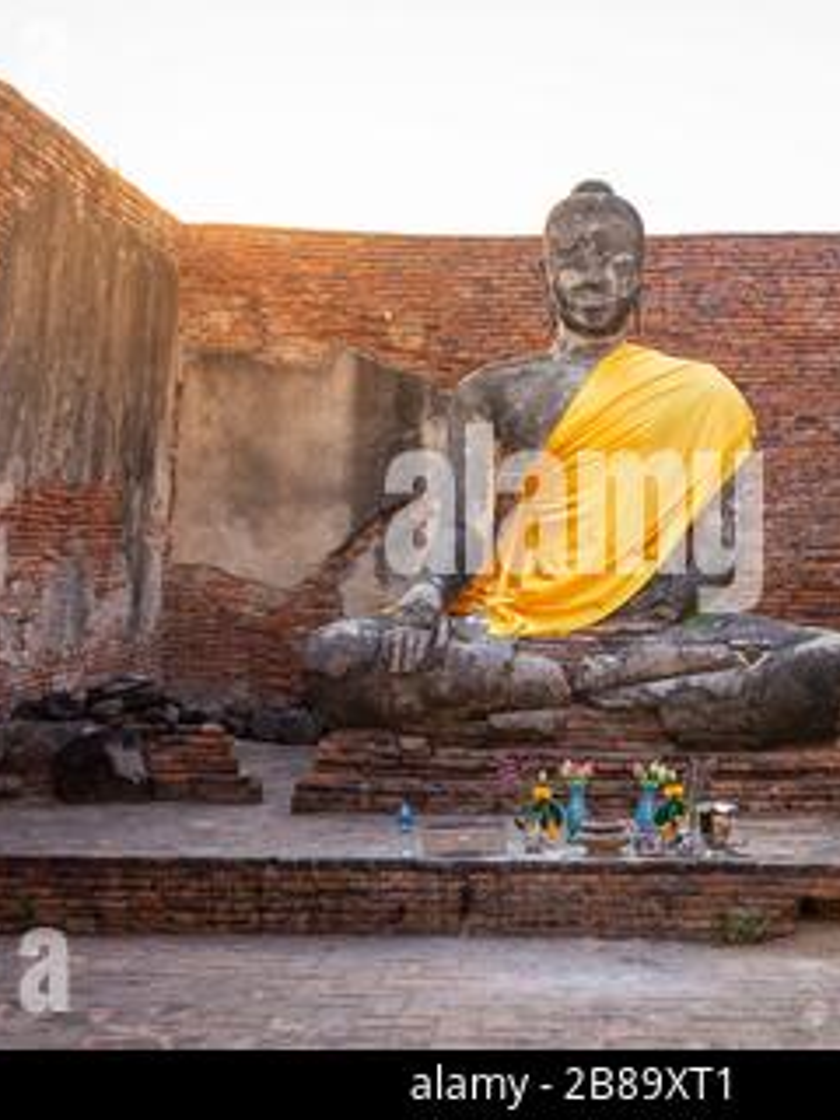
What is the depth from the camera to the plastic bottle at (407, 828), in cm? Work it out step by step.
Edges: (407, 799), (408, 857)
Physical size parallel to the image plane ≈ 22.3 cm
Size in pixels = sqrt((408 - 407)^2 + (857 - 799)^2) = 58 px
Focal length ≈ 1470 px
Distance = focal length * physical size / size in pixels = 1470 * 22.3 / 58 = 565.2 cm
